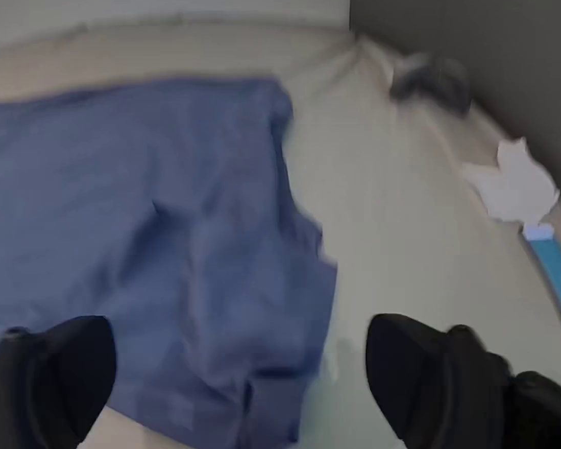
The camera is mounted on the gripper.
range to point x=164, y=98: 34.2 cm
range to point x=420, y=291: 20.6 cm
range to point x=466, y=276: 21.7 cm
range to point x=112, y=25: 69.3 cm
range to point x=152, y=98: 34.2 cm
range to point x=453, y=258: 22.8 cm
